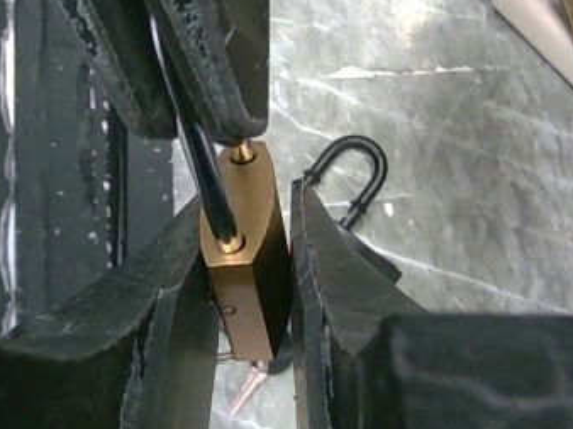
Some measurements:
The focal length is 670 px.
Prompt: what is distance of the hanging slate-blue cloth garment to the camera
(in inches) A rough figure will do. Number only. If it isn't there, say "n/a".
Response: n/a

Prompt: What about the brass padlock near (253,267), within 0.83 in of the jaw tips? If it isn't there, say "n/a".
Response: Nope

